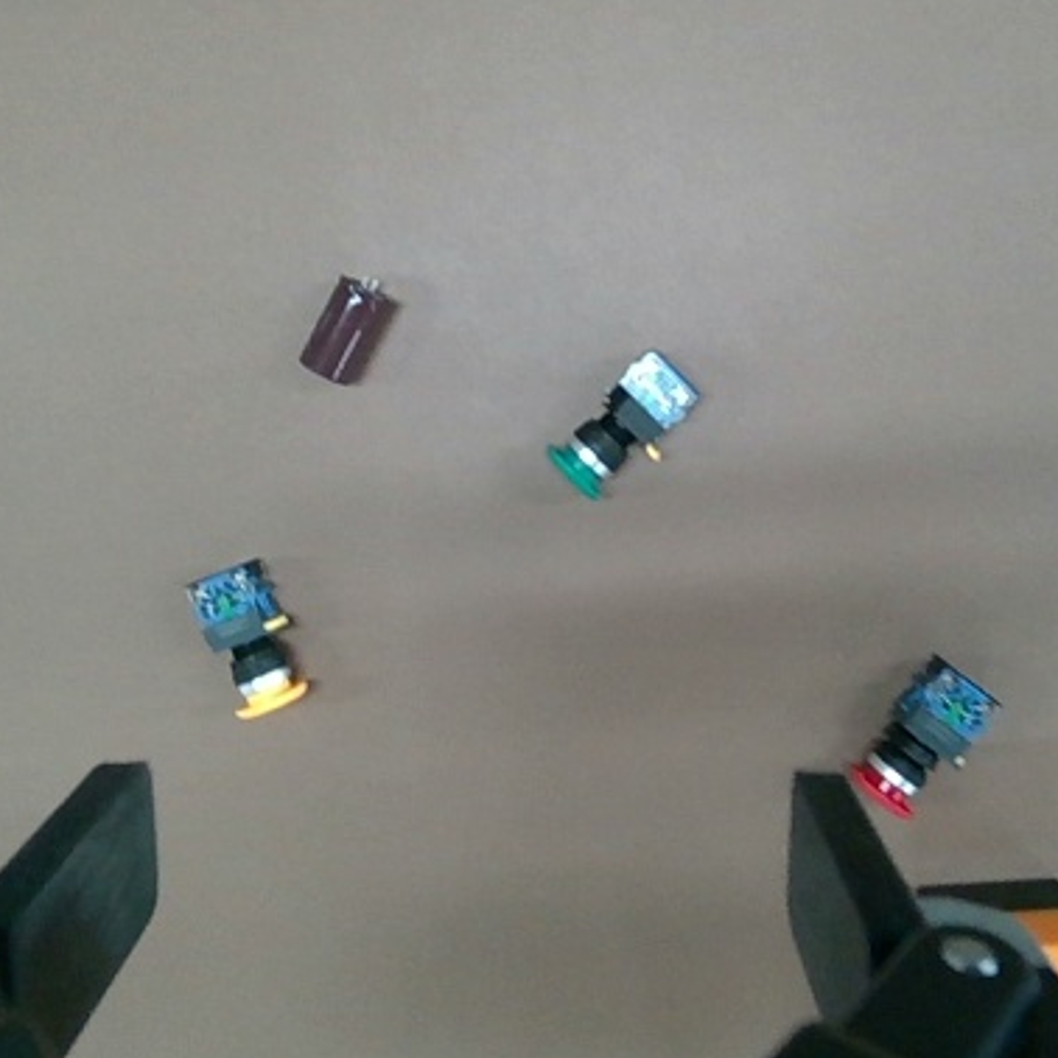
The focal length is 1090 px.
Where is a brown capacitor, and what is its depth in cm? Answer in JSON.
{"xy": [356, 317], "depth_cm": 55.5}
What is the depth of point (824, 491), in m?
0.565
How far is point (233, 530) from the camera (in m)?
0.593
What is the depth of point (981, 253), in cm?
55.0
